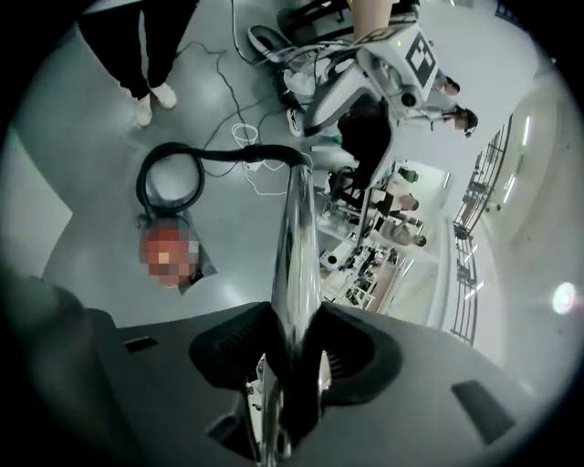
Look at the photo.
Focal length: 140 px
Operator: please estimate depth for the spot at (224,295)
(a) 2.260 m
(b) 1.413 m
(c) 0.884 m
Robot: b
Operator: The spot at (208,128) — depth?
(a) 0.177 m
(b) 0.088 m
(c) 0.354 m
(d) 0.709 m
Robot: d
Operator: What is the true 3D distance from the spot at (243,218) to the spot at (328,144)?
(a) 3.205 m
(b) 7.032 m
(c) 1.461 m
Robot: c
Operator: Verify: the spot at (175,210) has smaller depth from the camera than the spot at (245,199).
(a) No
(b) Yes
Robot: b
Operator: For this image, determine the depth of the spot at (203,266).
(a) 0.443 m
(b) 0.787 m
Robot: b
Operator: Give the depth of the spot at (328,144) relative to the camera.
(a) 0.798 m
(b) 1.628 m
(c) 0.391 m
Robot: b
Operator: How much is the distance from the spot at (203,266) to the spot at (208,128)?
(a) 0.947 m
(b) 0.269 m
(c) 1.776 m
(d) 0.505 m
Robot: a
